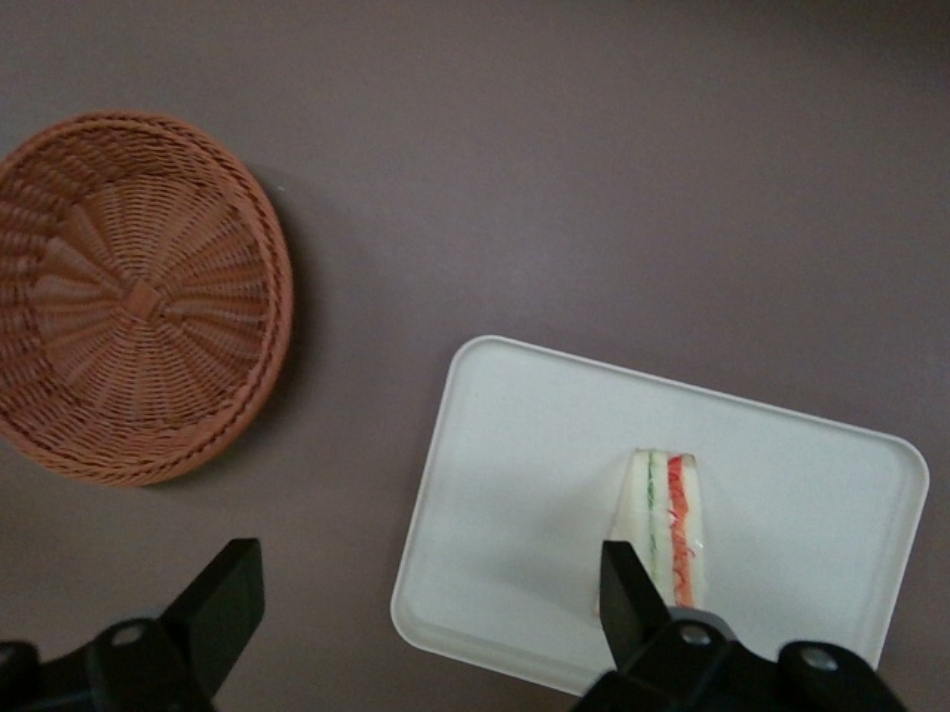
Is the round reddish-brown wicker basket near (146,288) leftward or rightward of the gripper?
I'd say left.
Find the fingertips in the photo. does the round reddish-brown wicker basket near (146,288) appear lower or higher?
In the photo, the round reddish-brown wicker basket near (146,288) appears higher than the fingertips.
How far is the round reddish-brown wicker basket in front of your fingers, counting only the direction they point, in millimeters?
Something like 335mm.
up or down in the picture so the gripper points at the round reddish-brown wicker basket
Head up to aim at the round reddish-brown wicker basket.
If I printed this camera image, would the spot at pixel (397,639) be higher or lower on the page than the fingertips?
The spot at pixel (397,639) is lower in the camera image.
